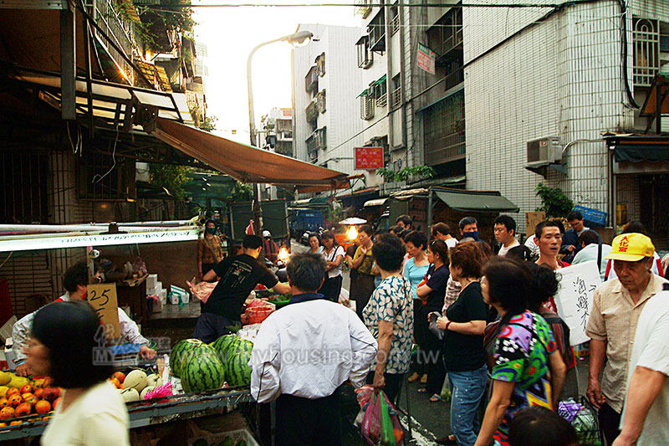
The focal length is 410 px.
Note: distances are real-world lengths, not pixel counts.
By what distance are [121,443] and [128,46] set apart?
12193mm

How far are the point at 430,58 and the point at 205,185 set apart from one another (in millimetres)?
11982

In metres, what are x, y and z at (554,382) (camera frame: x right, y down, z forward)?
(1.33, 0.97, 2.51)

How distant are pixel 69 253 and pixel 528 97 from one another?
12551 millimetres

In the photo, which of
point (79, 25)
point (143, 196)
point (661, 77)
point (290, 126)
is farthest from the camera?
point (290, 126)

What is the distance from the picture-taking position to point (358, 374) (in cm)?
309

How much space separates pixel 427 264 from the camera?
6.23 meters

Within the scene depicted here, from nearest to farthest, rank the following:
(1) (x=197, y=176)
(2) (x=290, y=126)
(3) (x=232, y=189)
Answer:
(1) (x=197, y=176) < (3) (x=232, y=189) < (2) (x=290, y=126)

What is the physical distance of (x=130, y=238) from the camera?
3150 mm

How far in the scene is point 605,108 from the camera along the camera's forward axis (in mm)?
10492

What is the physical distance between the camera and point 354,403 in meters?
4.23

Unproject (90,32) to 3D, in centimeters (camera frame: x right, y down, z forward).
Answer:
(-317, -248, 539)

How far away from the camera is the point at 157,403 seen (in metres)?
3.14

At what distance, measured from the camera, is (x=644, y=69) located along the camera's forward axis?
10.7 metres

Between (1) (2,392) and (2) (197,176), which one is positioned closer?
(1) (2,392)

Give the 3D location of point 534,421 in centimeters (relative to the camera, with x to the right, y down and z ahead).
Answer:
(83, 83, 173)

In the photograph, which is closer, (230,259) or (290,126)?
(230,259)

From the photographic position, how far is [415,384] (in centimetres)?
578

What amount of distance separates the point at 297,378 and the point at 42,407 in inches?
78.1

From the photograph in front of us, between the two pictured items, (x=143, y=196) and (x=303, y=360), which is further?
(x=143, y=196)

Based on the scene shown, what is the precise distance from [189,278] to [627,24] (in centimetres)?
1258

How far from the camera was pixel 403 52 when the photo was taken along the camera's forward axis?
2125 centimetres

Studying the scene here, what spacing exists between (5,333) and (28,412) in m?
2.57
